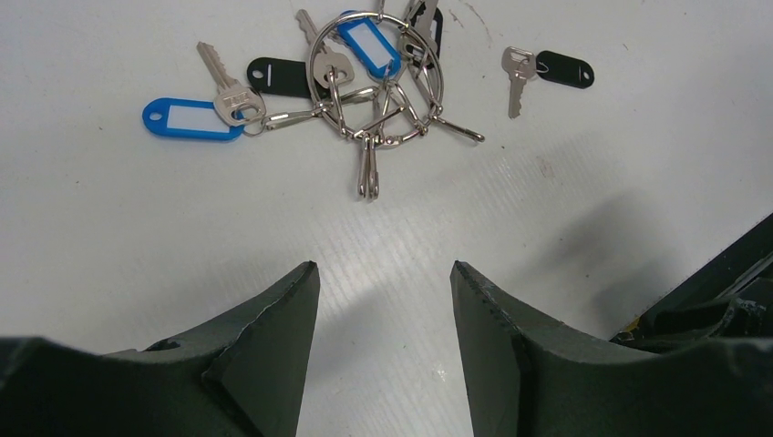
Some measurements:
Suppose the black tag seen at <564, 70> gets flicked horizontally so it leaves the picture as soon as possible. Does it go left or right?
Right.
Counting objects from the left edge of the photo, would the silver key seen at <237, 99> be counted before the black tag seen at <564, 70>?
Yes.
